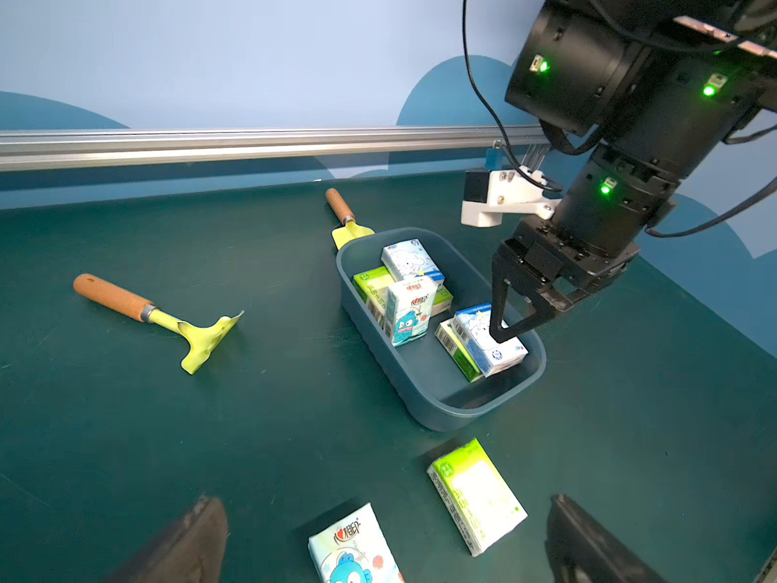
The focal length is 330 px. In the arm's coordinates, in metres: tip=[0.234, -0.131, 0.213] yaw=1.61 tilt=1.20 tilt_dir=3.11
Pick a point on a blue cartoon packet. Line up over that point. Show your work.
Blue cartoon packet: pixel (348, 549)
Going straight down, the gripper lands at: (340, 569)
Offset right in the picture ≈ 0.004 m
Offset up in the picture ≈ 0.012 m
Picture right, in the arm's axes = (cos(yaw), sin(yaw)) = (cos(1.61), sin(1.61)) = (-0.039, 0.999)
Picture up, in the arm's axes = (-sin(yaw), cos(yaw)) = (-0.999, -0.039)
Move = offset right × picture right + offset up × picture up = 0.004 × (-0.039, 0.999) + 0.012 × (-0.999, -0.039) = (-0.012, 0.004) m
Target = tip + move = (0.234, -0.131) + (-0.012, 0.004) = (0.222, -0.127) m
Distance to move = √((-0.012)² + 0.004²) = 0.013 m
Lined up before moving (within 0.02 m)? 0.013 < 0.02, so yes
